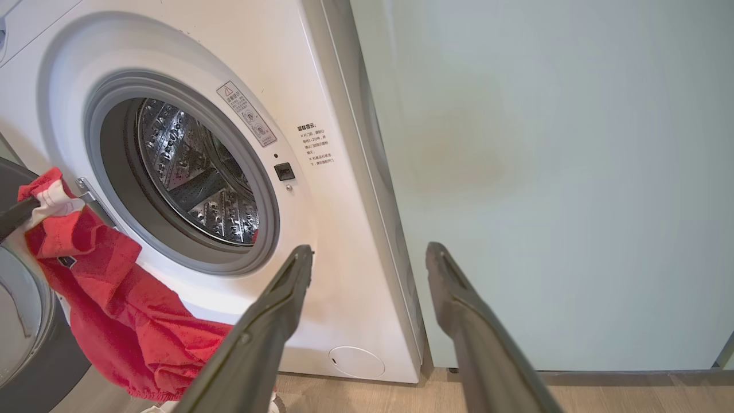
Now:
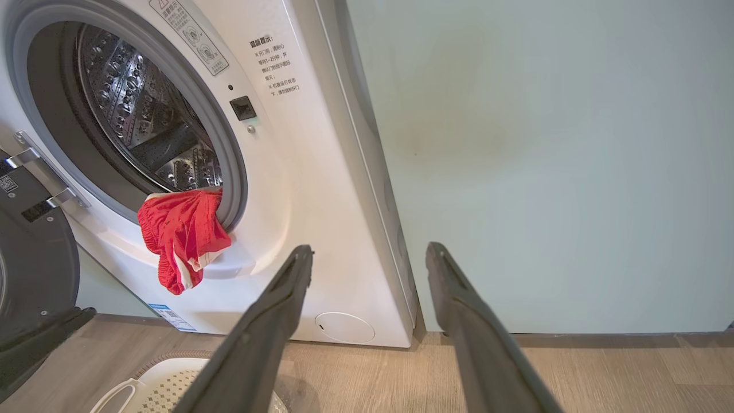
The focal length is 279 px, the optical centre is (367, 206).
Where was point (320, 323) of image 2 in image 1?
[333, 357]
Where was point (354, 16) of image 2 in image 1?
[378, 113]
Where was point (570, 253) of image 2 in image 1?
[558, 295]
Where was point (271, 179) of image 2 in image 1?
[301, 226]
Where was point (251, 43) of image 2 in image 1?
[298, 128]
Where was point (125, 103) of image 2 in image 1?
[166, 152]
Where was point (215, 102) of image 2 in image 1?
[262, 166]
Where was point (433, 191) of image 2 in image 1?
[439, 241]
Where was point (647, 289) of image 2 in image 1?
[631, 328]
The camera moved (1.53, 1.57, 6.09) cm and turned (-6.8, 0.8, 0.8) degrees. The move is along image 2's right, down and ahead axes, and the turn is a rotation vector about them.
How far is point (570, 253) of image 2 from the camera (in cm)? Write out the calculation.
In image 1: (558, 295)
Lens distortion: small
Without the rotation = (558, 295) rotated by (6.8, -0.8, -0.8) degrees = (548, 257)
Shift in x = 548 − 570 = -22 px
Pixels from centre = 548 − 367 = 181 px
Depth = (focal length × move right − pixels from centre × move ahead) ÷ shift = (279 × 1.53 − 181 × 6.09) ÷ (-22) = (426.87 − 1102.29) ÷ (-22) = -675.42 ÷ (-22) = 30.7 cm
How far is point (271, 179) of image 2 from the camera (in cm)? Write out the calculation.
In image 1: (301, 226)
Lens distortion: small
Without the rotation = (301, 226) rotated by (6.8, -0.8, -0.8) degrees = (297, 194)
Shift in x = 297 − 271 = 26 px
Pixels from centre = 297 − 367 = -70 px
Depth = (focal length × move right − pixels from centre × move ahead) ÷ shift = (279 × 1.53 − (-70) × 6.09) ÷ 26 = (426.87 − (-426.3)) ÷ 26 = 853.17 ÷ 26 = 32.8 cm
